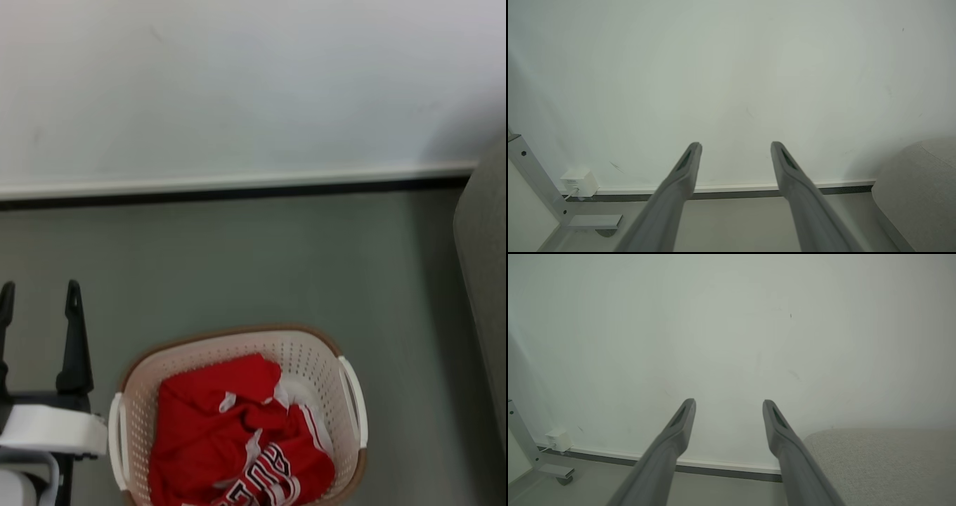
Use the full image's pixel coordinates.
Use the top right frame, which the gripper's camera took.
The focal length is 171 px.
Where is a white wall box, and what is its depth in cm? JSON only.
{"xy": [578, 182], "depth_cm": 56.4}
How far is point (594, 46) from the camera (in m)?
0.415
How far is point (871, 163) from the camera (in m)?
0.629
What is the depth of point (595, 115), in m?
0.501
